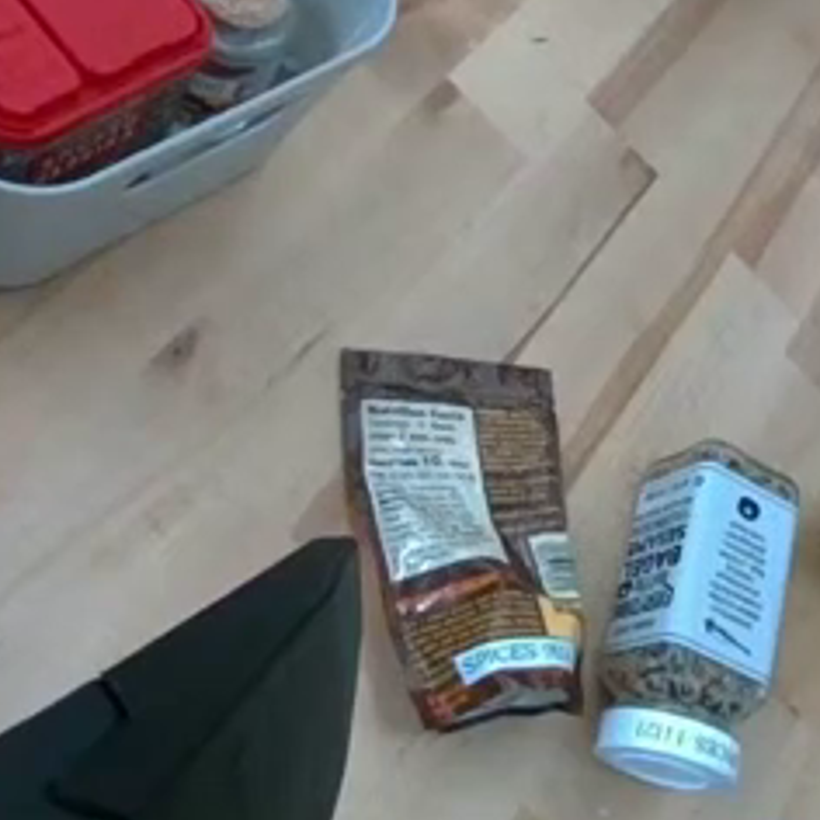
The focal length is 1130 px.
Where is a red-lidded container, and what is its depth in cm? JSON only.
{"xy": [46, 26], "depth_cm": 26.0}
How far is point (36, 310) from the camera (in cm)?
32.5
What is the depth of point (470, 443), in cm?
37.5
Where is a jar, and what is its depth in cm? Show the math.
Position in the image: (689, 654)
Opposite edges: (660, 786), (733, 450)
Size in pixels = sqrt((733 - 660)^2 + (786 - 450)^2) = 344 px
Real size: about 11.1 cm
Distance from the camera = focal length * real size / size in pixels = 1130 * 11.1 / 344 = 36.5 cm
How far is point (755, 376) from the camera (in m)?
0.454
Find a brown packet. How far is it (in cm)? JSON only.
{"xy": [456, 498], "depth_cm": 36.2}
